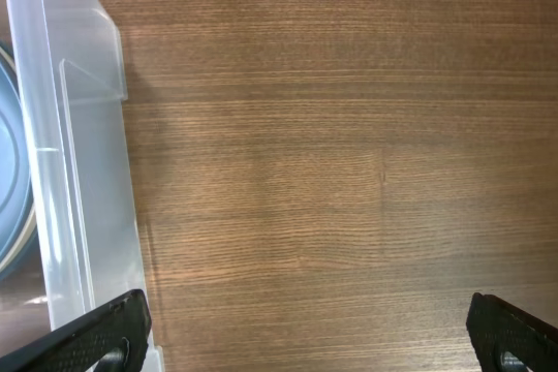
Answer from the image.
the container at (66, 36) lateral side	left
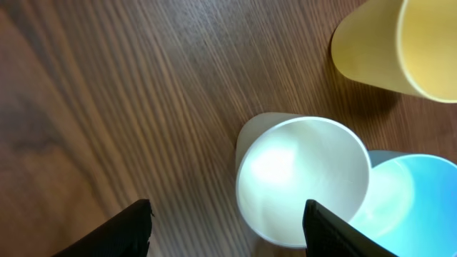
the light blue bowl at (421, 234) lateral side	right
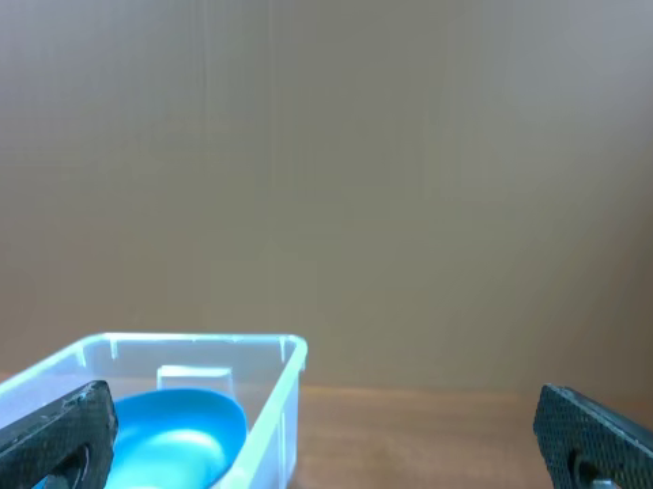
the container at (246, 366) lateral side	left
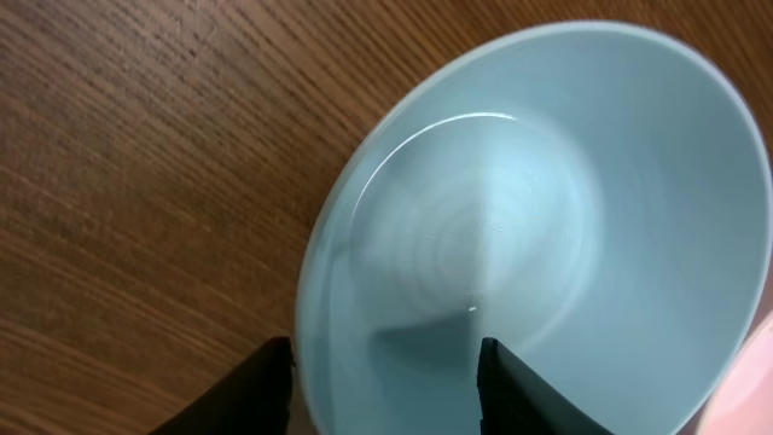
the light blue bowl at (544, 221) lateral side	right
